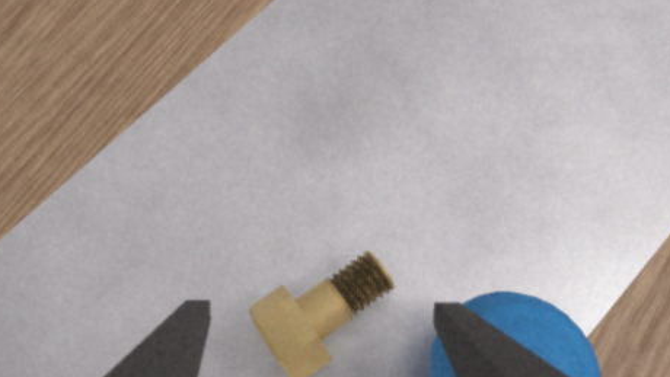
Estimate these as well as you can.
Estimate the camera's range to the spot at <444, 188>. about 0.266 meters
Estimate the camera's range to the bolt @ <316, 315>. about 0.221 meters
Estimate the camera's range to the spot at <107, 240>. about 0.258 meters
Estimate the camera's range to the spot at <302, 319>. about 0.215 meters
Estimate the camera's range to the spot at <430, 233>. about 0.259 meters
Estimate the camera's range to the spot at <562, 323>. about 0.197 meters
